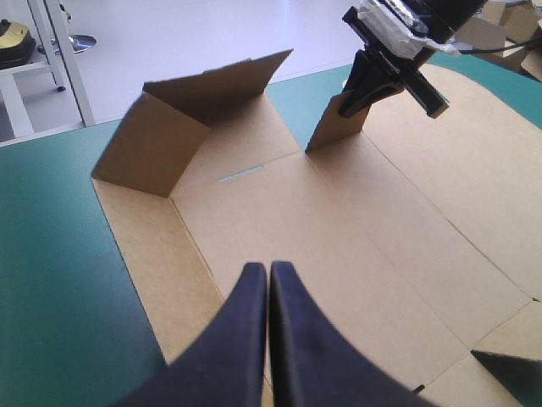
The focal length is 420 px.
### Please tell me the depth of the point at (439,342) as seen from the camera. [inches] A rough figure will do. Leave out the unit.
15

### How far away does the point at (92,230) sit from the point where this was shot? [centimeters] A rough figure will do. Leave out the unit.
53

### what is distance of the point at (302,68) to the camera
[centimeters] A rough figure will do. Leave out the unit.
232

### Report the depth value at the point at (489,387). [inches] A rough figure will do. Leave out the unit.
14

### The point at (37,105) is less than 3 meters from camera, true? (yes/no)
Yes

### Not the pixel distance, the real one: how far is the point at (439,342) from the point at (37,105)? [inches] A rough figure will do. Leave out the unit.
81

